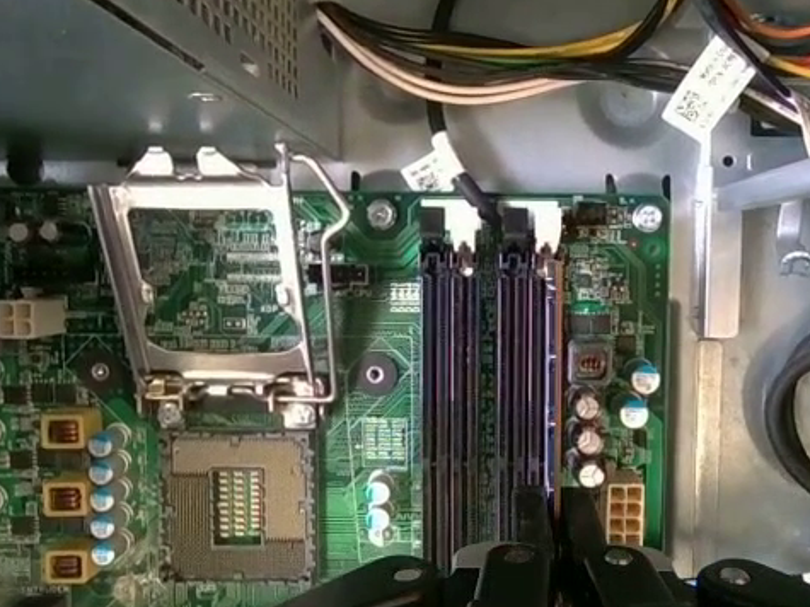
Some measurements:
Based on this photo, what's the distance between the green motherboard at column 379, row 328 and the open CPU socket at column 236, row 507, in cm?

approximately 6.4 cm

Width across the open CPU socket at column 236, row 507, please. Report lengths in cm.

approximately 4.0 cm

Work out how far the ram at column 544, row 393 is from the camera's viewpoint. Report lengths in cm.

approximately 17.7 cm

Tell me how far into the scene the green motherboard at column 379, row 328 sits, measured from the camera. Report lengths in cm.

approximately 18.4 cm

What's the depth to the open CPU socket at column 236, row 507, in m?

approximately 0.185 m

